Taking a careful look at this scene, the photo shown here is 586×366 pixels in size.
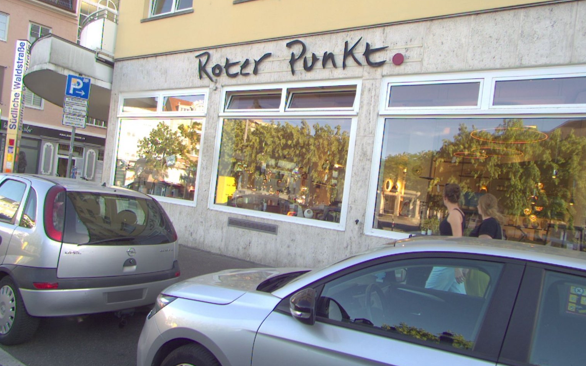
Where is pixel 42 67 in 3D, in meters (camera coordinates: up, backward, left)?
(2.64, -9.24, 5.95)

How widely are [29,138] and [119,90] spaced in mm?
17932

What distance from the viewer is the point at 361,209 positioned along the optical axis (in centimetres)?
642

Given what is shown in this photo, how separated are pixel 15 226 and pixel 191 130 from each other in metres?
12.9

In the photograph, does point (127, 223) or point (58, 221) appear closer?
point (58, 221)

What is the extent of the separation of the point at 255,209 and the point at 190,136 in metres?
8.99

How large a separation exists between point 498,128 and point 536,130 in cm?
55

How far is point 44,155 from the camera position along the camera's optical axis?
2425cm

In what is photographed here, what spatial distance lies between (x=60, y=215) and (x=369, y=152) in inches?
181

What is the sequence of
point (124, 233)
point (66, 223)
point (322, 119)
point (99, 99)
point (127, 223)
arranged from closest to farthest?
point (66, 223) < point (124, 233) < point (127, 223) < point (322, 119) < point (99, 99)

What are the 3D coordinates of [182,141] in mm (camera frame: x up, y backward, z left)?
(1606, -15428, 4468)

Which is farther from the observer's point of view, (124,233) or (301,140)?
(301,140)

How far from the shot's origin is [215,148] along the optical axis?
8332 mm

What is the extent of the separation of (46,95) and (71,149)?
14456 millimetres

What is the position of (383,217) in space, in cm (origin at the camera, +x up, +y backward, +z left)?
(-57, -642, -155)

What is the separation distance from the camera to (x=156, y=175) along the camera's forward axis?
949 centimetres

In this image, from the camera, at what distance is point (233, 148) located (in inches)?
343

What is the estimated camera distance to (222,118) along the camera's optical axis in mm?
8291

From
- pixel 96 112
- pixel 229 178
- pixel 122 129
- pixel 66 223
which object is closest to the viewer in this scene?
pixel 66 223

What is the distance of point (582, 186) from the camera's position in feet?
27.3

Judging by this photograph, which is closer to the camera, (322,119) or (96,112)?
(322,119)

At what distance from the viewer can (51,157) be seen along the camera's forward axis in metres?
24.5

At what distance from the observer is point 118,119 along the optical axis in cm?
1023
